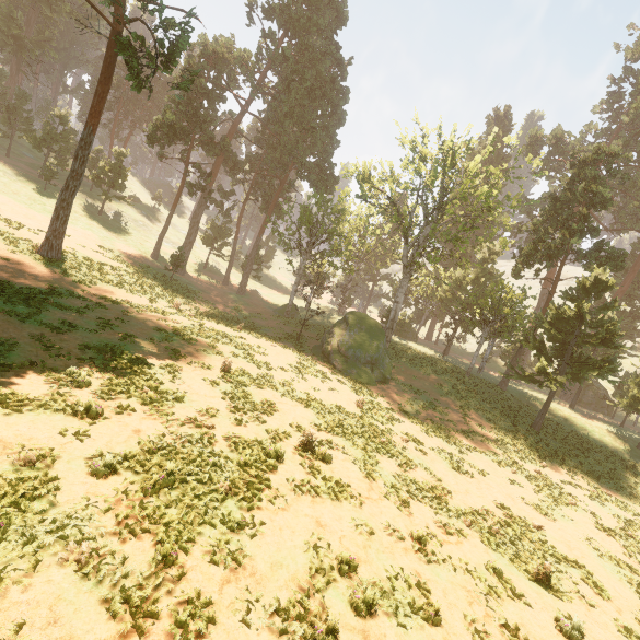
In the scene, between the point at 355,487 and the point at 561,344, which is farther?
the point at 561,344

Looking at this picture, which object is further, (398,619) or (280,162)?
(280,162)

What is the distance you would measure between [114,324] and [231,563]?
583 inches

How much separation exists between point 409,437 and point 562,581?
340 inches

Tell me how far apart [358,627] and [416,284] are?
162 ft

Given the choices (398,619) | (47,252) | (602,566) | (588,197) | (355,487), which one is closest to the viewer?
(398,619)

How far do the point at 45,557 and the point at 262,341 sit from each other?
20793mm

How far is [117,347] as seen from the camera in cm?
1569

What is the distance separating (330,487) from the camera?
1176 centimetres

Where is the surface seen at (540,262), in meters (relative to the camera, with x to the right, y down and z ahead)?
(19.42, -5.10, 30.46)

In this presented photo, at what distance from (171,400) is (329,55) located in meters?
39.1

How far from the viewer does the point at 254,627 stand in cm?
653

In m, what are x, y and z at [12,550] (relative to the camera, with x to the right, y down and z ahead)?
(-5.33, 4.00, 6.16)

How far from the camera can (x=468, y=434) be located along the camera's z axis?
81.5 ft

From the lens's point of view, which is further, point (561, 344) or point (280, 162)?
point (280, 162)

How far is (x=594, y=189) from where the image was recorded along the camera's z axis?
2895 cm

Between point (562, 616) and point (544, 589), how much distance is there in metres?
1.65

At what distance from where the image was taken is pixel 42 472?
7.92 meters

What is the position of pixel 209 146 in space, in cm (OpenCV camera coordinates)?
(-1172, -1848, 3733)

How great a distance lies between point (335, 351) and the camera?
30.1 meters

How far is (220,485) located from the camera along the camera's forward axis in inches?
379

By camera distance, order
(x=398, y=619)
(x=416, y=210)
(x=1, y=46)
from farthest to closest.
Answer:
(x=1, y=46)
(x=416, y=210)
(x=398, y=619)

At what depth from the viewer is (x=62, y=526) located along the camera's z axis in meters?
6.91
